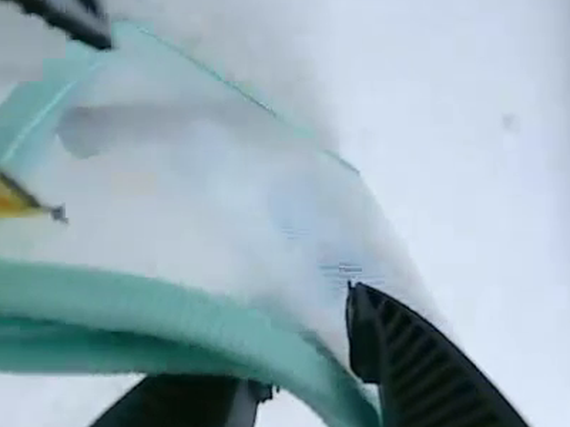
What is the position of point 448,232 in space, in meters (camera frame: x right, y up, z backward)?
(0.102, -0.012, -0.393)

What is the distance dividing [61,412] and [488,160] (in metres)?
0.29

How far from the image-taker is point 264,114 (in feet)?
1.04

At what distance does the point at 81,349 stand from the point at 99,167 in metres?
0.16

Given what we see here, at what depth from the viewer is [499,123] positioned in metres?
0.42

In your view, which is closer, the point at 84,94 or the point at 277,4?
the point at 84,94

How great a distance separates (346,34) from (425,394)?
0.28 m

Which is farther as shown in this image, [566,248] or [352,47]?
[566,248]

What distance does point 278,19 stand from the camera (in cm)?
33.2

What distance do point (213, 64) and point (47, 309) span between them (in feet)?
0.72

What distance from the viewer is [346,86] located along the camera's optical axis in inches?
13.95

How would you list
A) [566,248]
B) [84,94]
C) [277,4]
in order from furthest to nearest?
1. [566,248]
2. [277,4]
3. [84,94]

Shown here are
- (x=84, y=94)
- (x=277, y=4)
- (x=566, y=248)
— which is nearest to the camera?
(x=84, y=94)

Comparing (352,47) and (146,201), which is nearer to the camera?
(146,201)

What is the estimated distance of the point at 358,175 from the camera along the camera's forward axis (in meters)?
0.35

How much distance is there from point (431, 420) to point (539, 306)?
378mm

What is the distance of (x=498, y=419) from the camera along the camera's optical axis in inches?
3.71

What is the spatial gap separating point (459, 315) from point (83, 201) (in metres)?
0.24

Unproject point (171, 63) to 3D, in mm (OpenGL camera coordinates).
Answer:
(-49, 66, -295)

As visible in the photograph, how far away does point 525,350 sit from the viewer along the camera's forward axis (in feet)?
1.41

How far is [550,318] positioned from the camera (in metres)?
0.45

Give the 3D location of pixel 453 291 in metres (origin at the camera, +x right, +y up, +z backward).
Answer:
(0.106, -0.049, -0.395)

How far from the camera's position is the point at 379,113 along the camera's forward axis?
0.37 m
